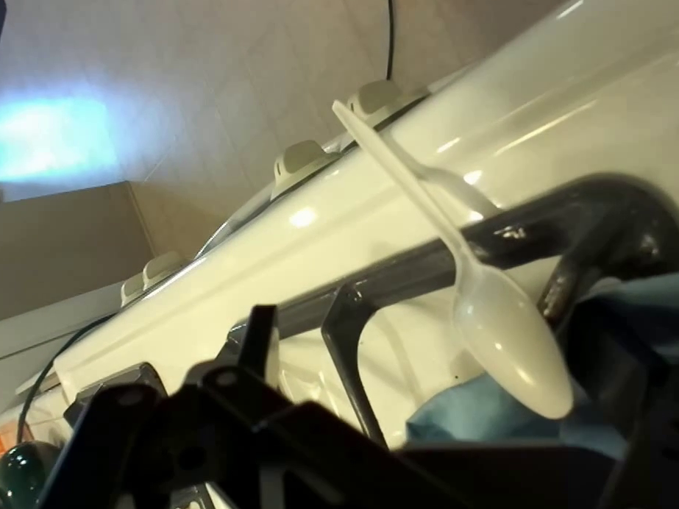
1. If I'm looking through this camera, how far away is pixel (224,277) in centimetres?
34
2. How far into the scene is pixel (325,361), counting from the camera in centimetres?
32
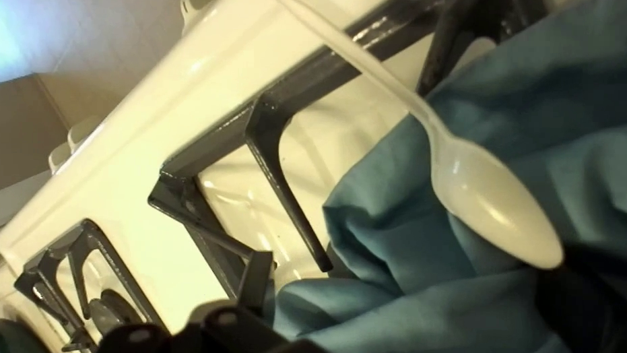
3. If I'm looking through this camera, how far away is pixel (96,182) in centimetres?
42
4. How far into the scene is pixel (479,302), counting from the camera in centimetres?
16
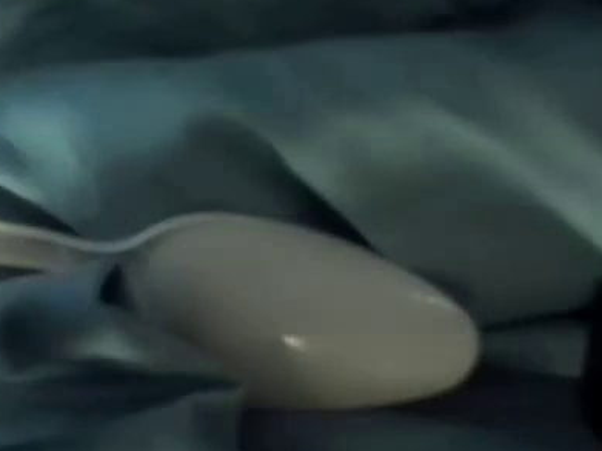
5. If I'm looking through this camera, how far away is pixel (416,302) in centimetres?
16
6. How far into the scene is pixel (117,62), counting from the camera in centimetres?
17
